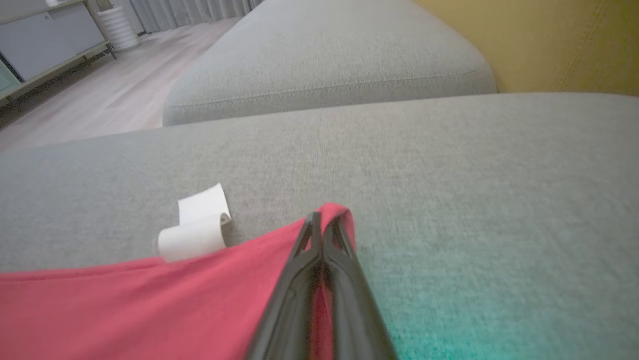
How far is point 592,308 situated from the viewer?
0.270 feet

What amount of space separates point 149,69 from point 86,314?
2264mm

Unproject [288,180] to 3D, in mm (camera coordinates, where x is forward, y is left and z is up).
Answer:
(145, 18, 12)

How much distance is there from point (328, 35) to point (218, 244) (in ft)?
1.46

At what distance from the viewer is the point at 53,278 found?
10.5 cm

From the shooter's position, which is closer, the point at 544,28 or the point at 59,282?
the point at 59,282

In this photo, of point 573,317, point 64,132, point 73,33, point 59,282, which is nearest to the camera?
point 573,317

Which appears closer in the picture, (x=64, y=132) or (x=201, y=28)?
(x=64, y=132)

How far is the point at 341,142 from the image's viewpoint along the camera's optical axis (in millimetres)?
174

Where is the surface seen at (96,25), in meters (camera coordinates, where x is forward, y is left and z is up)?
(2.001, 1.917, 1.499)

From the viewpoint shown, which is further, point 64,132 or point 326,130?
point 64,132

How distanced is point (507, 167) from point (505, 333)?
0.311 ft

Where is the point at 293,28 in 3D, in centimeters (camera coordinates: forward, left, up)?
(48.1, 5.2, 33.9)

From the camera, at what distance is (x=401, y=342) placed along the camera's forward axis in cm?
8.2

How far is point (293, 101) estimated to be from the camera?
1.201 ft

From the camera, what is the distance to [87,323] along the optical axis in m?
0.09

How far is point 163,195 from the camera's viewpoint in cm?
14.8

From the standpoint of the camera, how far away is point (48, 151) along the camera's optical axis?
223 millimetres

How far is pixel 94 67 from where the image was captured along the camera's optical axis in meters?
2.08

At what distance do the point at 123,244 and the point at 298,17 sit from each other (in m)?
0.62

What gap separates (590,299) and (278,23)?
650 mm

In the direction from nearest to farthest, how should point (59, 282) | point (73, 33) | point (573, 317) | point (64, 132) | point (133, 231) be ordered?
point (573, 317)
point (59, 282)
point (133, 231)
point (64, 132)
point (73, 33)

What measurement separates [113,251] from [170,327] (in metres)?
0.06
